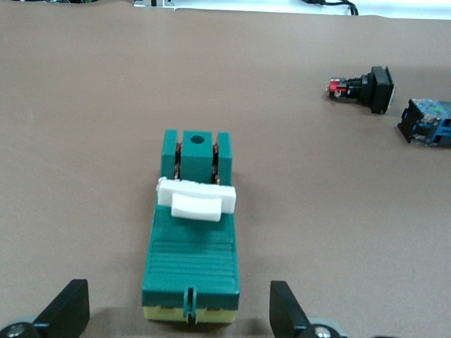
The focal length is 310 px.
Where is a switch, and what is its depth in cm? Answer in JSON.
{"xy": [194, 241], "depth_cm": 15.3}
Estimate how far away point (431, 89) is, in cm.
38.1
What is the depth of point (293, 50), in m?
0.46
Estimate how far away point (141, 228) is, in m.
0.20
